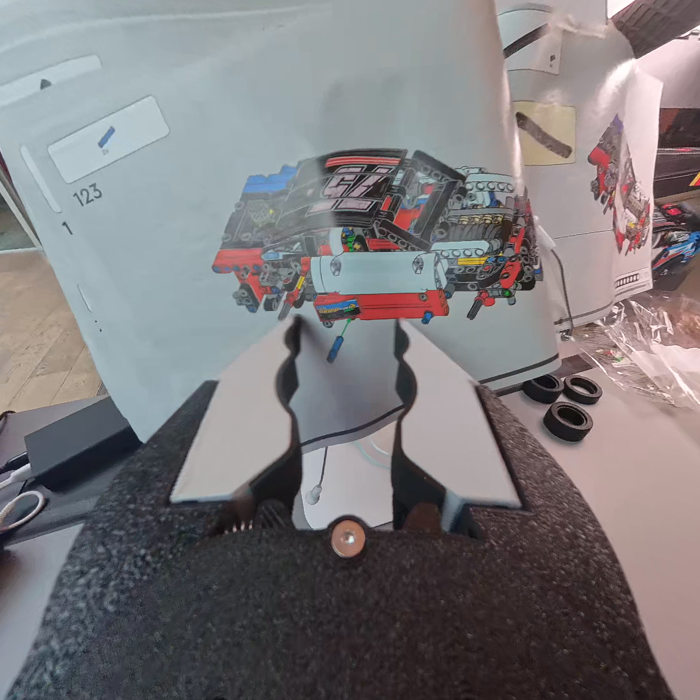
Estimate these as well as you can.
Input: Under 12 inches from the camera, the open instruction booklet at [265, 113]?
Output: yes
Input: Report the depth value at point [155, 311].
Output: 14.4 centimetres
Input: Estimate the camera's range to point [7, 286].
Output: 220.5 centimetres
